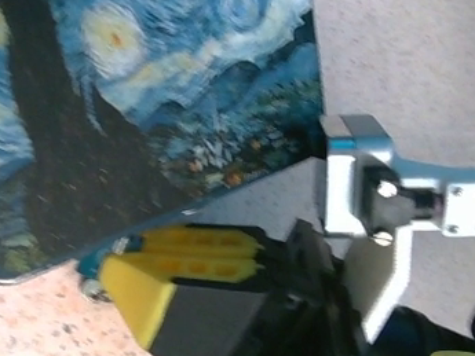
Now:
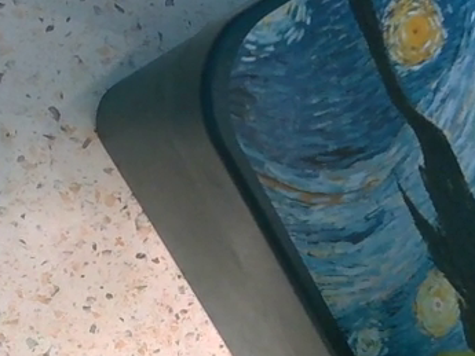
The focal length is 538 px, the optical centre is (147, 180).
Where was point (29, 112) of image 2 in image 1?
out of view
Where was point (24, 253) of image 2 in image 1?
out of view
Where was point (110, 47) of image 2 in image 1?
out of view
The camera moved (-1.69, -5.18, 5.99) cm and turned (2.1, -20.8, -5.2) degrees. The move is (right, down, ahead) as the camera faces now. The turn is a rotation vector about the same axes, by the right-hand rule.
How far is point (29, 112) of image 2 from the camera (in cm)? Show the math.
Same point in image 1: out of view, so can't triangulate
Depth ≈ 14.1 cm
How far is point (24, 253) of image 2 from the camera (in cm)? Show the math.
Same point in image 1: out of view, so can't triangulate
Depth ≈ 14.2 cm
